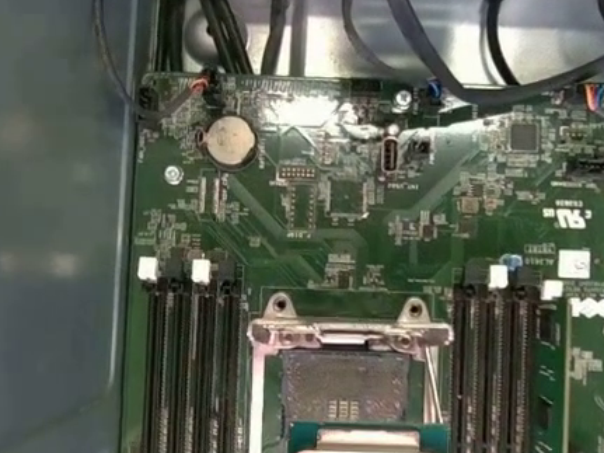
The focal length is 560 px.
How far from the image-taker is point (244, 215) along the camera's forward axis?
236 mm

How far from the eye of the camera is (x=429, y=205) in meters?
0.23

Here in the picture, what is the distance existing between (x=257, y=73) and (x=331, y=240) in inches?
3.38

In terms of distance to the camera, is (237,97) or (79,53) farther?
(237,97)

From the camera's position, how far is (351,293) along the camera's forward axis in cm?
23.0

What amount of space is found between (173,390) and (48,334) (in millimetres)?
67

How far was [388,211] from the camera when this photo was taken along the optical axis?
233mm

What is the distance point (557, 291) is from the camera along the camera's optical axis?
0.674 feet

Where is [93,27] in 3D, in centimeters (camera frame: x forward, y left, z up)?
(20.4, 7.3, 6.9)

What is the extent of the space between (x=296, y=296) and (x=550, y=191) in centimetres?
11.6

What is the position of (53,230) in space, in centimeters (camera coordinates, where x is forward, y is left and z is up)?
(17.7, 7.7, -0.2)

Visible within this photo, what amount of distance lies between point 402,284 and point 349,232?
31 millimetres

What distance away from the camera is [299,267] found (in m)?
0.23

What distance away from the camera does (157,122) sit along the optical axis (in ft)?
0.79

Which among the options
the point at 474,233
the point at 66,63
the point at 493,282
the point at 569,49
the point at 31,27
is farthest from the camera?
the point at 569,49

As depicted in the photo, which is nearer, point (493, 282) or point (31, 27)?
point (31, 27)

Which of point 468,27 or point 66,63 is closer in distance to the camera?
point 66,63

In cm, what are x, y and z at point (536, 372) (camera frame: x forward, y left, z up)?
(21.4, -9.4, -5.8)

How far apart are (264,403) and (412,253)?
87 millimetres

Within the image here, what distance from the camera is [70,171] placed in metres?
0.19

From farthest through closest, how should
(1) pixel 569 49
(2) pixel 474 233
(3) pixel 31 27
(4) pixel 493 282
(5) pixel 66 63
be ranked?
(1) pixel 569 49 → (2) pixel 474 233 → (4) pixel 493 282 → (5) pixel 66 63 → (3) pixel 31 27

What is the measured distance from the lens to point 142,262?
216mm

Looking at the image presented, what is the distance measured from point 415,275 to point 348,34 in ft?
0.36
